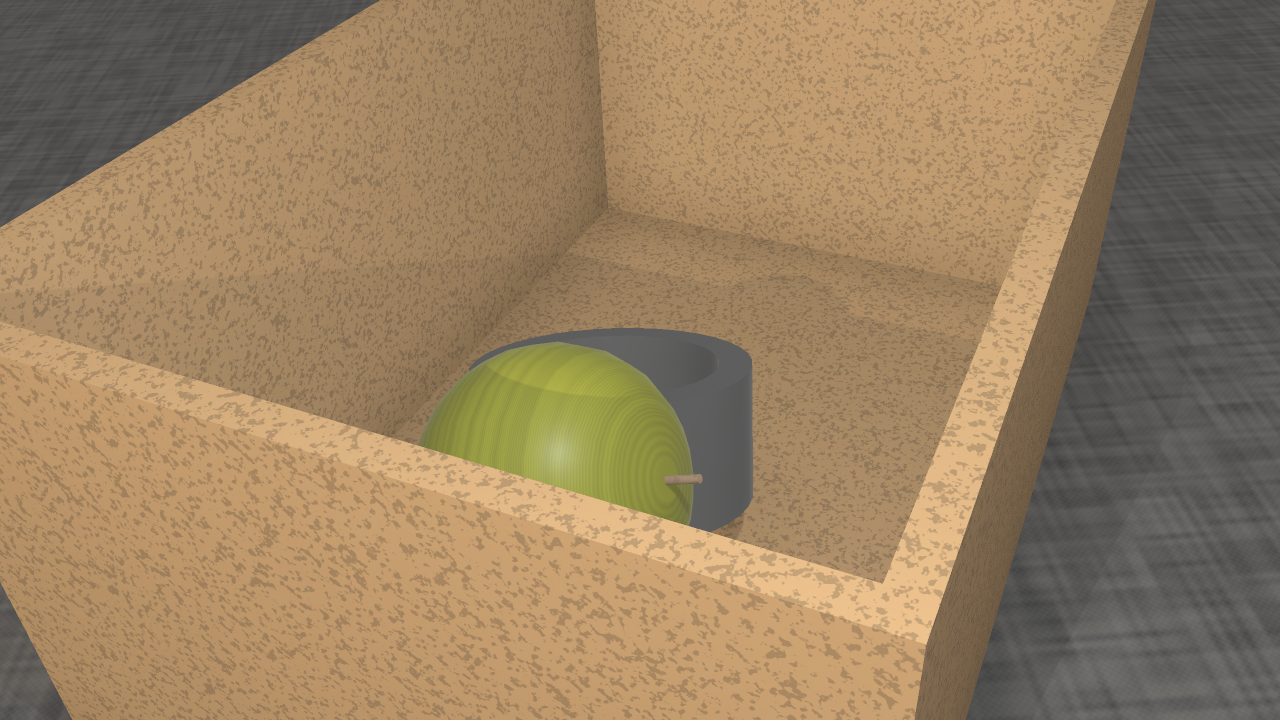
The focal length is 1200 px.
Input: Say which is more distant from the camera: pixel (506, 118) or pixel (619, 224). Reply in plain English.
Output: In terms of distance to the camera, between pixel (506, 118) and pixel (619, 224) the larger belongs to pixel (619, 224).
Input: need distance pixel (348, 6) to pixel (513, 28)
Reply in plain English.
Output: Pixel (513, 28) lies at a distance from pixel (348, 6) of about 17.9 inches.
Input: Estimate depth: pixel (513, 28). Reply in plain English.
Output: Pixel (513, 28) sits 20.4 inches from the camera.
Input: For pixel (348, 6) and pixel (902, 219), whose distance to the camera is larger? Reply in plain English.
Output: Between pixel (348, 6) and pixel (902, 219), the greater distance from the camera belongs to pixel (348, 6).
